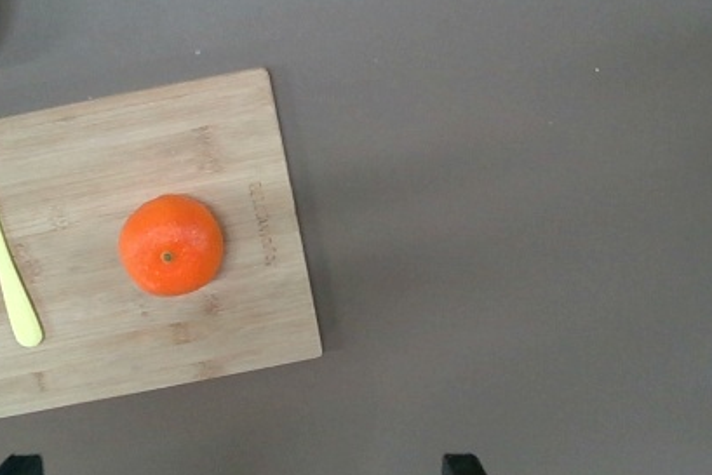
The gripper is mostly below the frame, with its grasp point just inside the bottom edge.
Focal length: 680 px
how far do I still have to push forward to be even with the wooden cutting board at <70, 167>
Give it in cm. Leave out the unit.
35.2
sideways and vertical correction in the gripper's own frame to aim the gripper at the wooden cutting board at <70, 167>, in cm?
left: 15.4, then up: 6.7
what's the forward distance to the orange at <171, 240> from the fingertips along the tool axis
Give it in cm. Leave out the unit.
31.0
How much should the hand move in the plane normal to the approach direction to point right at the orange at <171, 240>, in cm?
left: 7.1, then up: 1.7
